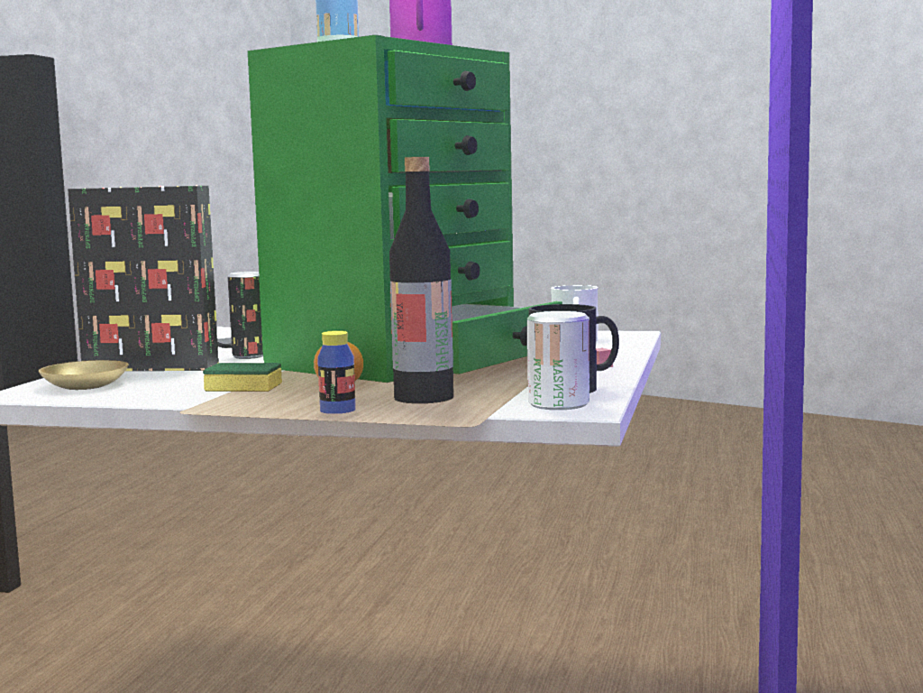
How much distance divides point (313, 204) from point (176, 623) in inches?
46.75

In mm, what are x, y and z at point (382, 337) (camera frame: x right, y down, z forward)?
(-107, -13, 1503)

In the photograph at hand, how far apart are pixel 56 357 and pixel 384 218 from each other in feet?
10.412

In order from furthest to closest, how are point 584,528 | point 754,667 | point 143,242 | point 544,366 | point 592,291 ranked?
point 584,528 > point 754,667 > point 592,291 > point 143,242 > point 544,366

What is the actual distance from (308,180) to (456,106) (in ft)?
0.771

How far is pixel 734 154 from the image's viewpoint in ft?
13.886

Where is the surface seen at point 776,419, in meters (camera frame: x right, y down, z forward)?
(0.392, 0.090, 1.373)

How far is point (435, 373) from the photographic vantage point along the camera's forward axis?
136.4 centimetres

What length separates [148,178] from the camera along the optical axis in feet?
16.116

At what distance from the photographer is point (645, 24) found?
4378mm

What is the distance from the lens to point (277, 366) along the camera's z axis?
149.9 cm

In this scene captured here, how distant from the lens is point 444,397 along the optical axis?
1.376 m

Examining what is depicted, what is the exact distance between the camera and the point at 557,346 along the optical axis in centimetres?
129.5

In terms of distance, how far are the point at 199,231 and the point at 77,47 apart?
11.102ft

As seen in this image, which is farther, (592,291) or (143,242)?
(592,291)

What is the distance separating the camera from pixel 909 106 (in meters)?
3.828

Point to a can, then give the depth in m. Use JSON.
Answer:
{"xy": [558, 360], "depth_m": 1.298}

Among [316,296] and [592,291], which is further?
[592,291]

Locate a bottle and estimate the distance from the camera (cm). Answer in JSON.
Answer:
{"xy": [421, 298], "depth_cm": 134.6}
